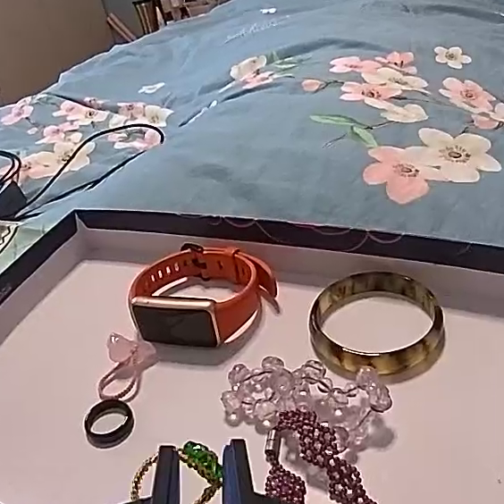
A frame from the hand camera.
If this photo were rotated 360 degrees, which side would the orange watch be on, left or right?
Answer:
left
If the orange watch gets towed away from the middle of the image, which side goes last, left or right?
Answer:
right
